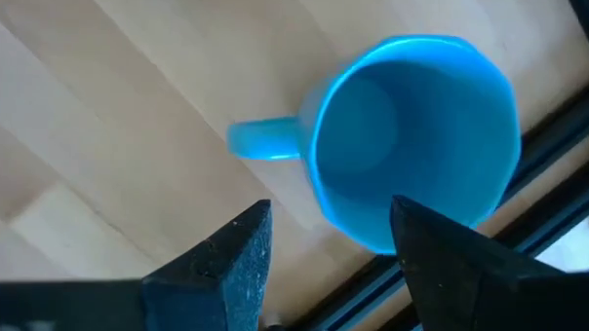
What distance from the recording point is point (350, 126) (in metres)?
0.21

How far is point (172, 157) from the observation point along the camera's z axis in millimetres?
208

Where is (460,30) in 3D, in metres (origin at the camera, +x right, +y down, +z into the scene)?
(0.112, -0.091, 0.211)

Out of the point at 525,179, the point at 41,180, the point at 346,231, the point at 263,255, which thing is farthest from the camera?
the point at 525,179

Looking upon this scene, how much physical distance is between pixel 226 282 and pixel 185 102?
16.2 centimetres

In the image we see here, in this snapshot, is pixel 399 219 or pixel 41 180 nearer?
pixel 399 219

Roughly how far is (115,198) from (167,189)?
0.03m

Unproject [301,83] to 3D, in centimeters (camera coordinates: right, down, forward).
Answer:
(0.5, -5.4, 20.8)

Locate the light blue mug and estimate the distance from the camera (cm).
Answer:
(413,139), 19.1 cm

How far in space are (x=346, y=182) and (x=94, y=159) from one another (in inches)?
6.42

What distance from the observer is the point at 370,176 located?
21.0cm

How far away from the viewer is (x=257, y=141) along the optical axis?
0.14m

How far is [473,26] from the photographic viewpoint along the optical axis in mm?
212

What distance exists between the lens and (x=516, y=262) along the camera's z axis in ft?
0.20

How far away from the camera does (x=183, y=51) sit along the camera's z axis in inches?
7.69

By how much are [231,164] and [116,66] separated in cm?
9.2

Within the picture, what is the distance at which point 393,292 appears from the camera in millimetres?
231

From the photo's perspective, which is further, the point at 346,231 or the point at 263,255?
the point at 346,231
